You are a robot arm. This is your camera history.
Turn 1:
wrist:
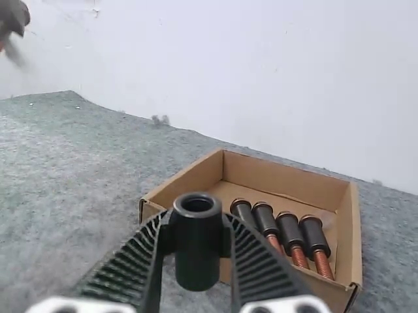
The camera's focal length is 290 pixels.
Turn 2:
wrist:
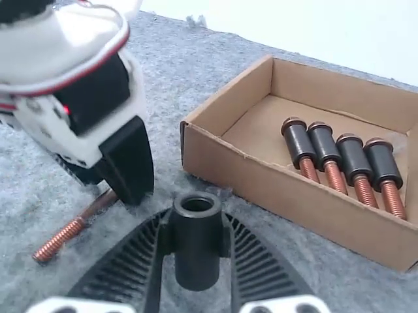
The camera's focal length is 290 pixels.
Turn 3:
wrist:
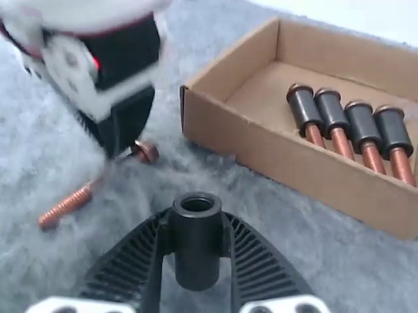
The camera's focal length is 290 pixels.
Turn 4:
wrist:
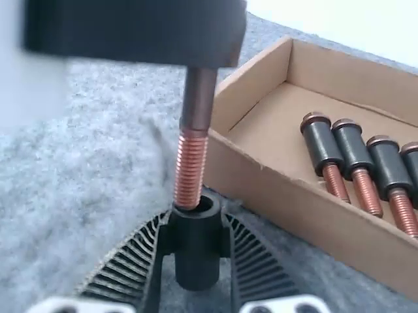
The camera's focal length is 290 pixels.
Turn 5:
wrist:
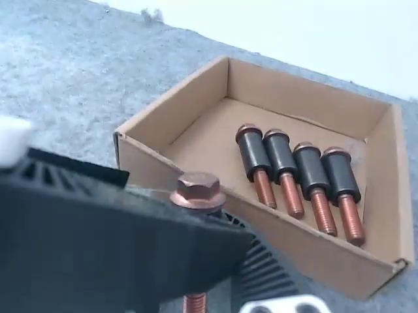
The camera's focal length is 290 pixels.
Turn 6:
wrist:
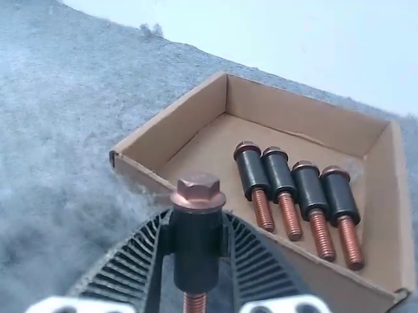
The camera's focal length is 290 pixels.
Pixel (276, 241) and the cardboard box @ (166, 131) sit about 0.110 metres from each other.
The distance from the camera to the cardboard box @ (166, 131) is 0.204 metres.
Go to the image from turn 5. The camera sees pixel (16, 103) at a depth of 0.244 metres.
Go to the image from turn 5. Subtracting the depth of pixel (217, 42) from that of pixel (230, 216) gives -0.311 metres.
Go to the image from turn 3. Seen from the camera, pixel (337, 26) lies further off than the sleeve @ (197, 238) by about 0.284 metres.
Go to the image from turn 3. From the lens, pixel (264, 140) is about 0.167 metres away.
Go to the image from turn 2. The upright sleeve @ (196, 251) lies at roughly 0.114 metres from the camera.
